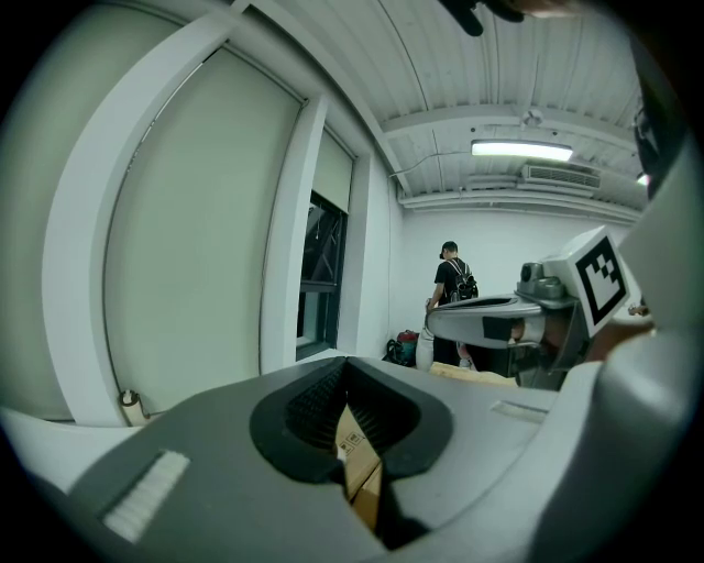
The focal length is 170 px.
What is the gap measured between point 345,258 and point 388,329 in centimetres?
137.7

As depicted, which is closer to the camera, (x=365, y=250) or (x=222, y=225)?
(x=222, y=225)

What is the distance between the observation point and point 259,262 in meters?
0.875

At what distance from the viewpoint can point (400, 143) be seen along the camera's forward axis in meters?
1.689

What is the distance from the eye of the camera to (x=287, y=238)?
2.829 ft

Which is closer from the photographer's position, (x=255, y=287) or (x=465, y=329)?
(x=465, y=329)

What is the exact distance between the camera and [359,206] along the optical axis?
1.647 metres

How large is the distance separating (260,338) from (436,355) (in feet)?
6.674

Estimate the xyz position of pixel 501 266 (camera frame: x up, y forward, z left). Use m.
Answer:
(0.201, 2.151, -2.482)

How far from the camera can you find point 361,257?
160.2cm

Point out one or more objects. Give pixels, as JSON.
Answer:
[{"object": "person", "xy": [451, 289]}]

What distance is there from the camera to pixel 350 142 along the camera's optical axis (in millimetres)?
1471

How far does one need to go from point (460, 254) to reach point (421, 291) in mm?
915

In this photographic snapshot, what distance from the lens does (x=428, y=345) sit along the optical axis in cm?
205.2

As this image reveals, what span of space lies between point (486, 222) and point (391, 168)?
72.64 inches

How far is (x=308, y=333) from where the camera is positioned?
1.844 m

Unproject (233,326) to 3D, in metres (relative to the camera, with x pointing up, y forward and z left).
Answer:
(-0.248, 0.753, 0.605)

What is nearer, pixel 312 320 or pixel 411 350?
pixel 312 320
